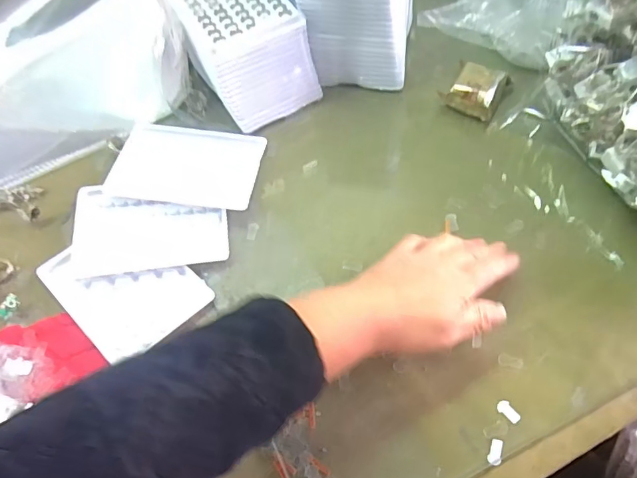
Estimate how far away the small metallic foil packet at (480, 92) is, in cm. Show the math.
Edge pixels: (488, 68), (461, 114)
Actual size ~ 5.4 cm
Apparent size = sqrt((488 - 461)**2 + (114 - 68)**2) = 53 px
Focal length ~ 470 px
Distance = focal length * actual size / apparent size = 470 * 5.4 / 53 = 47.9 cm
